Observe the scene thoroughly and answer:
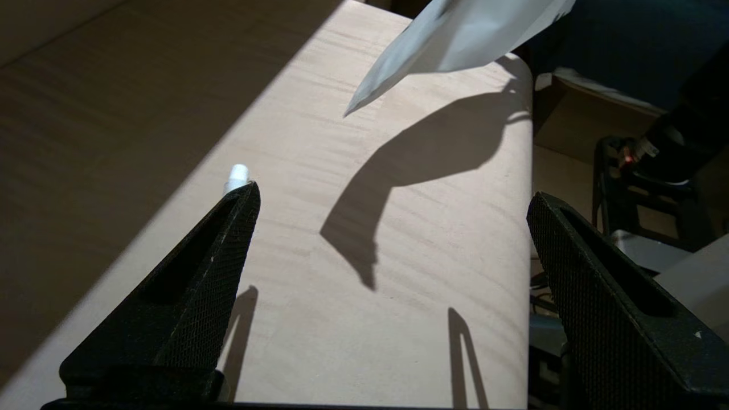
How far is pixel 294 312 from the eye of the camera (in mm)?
171

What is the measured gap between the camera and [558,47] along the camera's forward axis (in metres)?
1.145

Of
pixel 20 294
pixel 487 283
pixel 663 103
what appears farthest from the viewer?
pixel 663 103

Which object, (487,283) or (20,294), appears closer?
(20,294)

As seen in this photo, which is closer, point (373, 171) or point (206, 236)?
point (206, 236)

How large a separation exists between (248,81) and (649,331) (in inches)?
10.58

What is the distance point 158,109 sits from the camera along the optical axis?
0.767 ft

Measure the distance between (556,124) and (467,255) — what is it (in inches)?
53.72

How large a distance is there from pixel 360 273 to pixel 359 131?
0.110 m

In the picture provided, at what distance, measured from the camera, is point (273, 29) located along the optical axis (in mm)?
317

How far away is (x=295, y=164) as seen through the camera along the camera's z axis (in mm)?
227

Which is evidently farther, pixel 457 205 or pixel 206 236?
pixel 457 205

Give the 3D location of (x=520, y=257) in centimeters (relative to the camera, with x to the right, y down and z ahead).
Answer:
(9.5, 2.9, 22.3)

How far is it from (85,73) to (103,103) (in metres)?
0.034

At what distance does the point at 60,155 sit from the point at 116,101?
52mm

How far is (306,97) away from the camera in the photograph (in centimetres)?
27.0

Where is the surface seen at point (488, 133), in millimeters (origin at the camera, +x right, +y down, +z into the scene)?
(96, -59, 284)

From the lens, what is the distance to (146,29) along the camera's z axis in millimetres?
284

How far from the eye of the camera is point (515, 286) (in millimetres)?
207

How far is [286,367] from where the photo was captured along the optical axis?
0.155m

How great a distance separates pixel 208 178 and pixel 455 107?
194mm

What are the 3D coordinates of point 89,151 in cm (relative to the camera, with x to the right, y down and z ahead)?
(-15.3, -3.2, 20.4)

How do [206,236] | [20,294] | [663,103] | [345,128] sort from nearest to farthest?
[206,236], [20,294], [345,128], [663,103]
